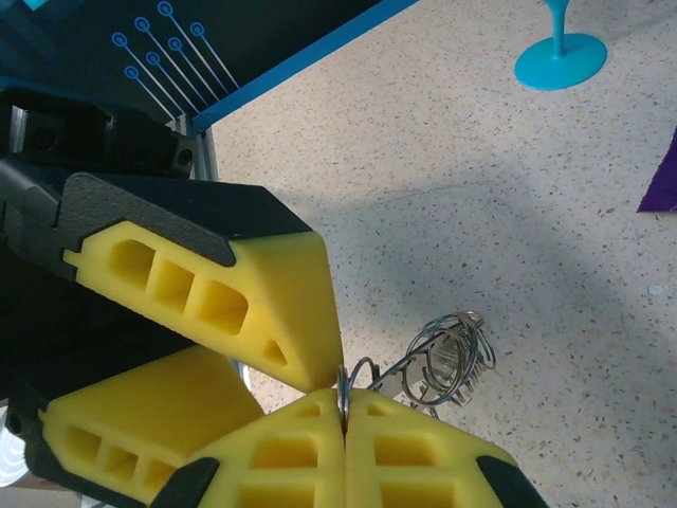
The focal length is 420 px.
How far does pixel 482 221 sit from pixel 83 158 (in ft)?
0.91

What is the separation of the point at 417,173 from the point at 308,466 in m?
0.33

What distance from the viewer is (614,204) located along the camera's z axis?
0.29 m

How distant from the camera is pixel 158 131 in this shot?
0.12m

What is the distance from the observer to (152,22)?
530 mm

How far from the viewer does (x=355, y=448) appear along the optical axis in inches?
2.58

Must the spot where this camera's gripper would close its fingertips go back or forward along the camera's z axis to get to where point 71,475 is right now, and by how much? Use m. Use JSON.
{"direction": "forward", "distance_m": 0.018}

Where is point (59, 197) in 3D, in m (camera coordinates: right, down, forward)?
(-0.061, -0.013, 0.089)

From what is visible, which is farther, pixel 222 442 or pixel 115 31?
pixel 115 31

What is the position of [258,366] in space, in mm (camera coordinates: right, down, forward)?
(-18, 24, 91)

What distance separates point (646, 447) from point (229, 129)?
530 millimetres

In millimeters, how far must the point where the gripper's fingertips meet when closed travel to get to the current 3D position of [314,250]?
38

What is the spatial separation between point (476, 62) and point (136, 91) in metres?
0.46

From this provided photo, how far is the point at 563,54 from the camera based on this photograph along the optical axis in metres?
0.37

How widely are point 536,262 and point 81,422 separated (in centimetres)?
27.6

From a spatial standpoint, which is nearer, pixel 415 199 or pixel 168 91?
pixel 415 199

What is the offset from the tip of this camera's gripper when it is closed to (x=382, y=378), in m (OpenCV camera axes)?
(0.026, 0.043, 0.175)

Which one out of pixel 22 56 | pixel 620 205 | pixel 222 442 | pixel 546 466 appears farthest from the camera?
pixel 22 56

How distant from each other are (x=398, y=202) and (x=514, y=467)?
0.32m

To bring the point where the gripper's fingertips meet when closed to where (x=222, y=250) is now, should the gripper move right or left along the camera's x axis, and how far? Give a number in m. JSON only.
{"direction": "left", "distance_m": 0.025}

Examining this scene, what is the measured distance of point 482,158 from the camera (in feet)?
1.16

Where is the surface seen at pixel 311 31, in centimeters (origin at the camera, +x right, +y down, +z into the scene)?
(-4.1, -32.8, 59.4)

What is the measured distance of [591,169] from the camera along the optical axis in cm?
30.7

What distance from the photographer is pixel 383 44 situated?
50.8cm

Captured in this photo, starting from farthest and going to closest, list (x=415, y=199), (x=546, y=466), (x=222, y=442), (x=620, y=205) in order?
(x=415, y=199) → (x=620, y=205) → (x=546, y=466) → (x=222, y=442)

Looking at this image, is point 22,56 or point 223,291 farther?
point 22,56

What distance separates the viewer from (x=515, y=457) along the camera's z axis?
233 millimetres
